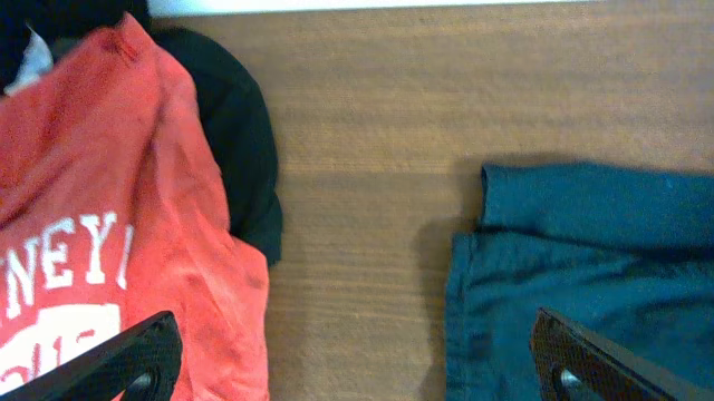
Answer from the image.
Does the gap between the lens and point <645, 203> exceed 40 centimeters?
No
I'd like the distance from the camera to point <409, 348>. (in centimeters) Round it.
23 centimeters
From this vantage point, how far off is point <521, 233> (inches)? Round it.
9 inches
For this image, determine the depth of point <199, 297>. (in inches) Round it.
9 inches
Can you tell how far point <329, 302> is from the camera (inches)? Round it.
10 inches
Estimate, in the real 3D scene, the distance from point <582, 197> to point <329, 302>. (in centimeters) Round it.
18 centimeters
